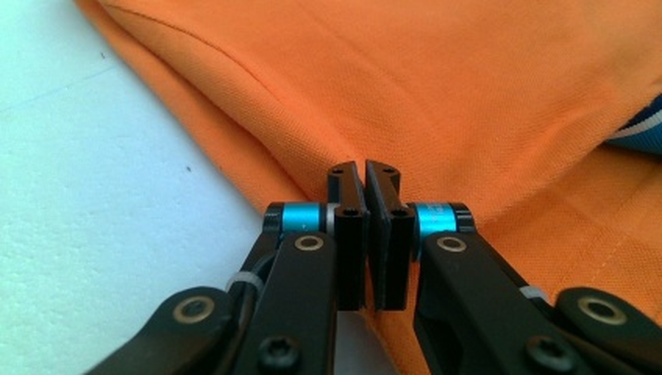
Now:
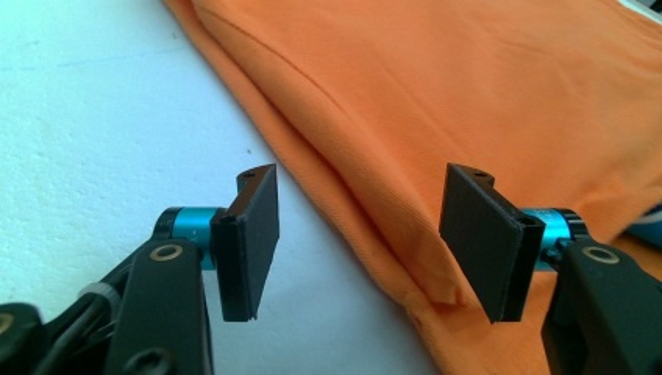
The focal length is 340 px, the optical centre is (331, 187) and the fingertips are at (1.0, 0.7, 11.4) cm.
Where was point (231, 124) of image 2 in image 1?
[169, 141]
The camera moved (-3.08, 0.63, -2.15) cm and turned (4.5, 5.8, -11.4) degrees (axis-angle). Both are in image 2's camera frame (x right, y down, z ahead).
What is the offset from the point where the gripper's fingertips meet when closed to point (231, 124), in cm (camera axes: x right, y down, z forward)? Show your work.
In image 1: (169, 141)
Lens distortion: small
With the camera's turn undone = (169, 141) rotated by (-4.5, -5.8, 11.4) degrees = (137, 130)
Disparity in x = 137 - 231 = -94 px
Pixels from centre = 137 - 331 = -194 px
Depth = (focal length * move right - pixels from centre * move ahead) / disparity = (340 * (-3.08) - (-194) * (-2.15)) / (-94) = (-1047.2 - 417.1) / (-94) = -1464.3 / (-94) = 15.6 cm
Right of the camera = (x - centre x) * depth / focal length = (231 - 331) * 15.6 / 340 = -4.6 cm
Down from the camera = (y - centre y) * depth / focal length = (124 - 187) * 15.6 / 340 = -2.9 cm
From the fingertips = (right, down, depth) - fingertips = (-4.6, -2.9, 15.6) - (1.0, 0.7, 11.4) = (-5.6, -3.6, 4.2) cm
Would closing now pinch that exact spot? no
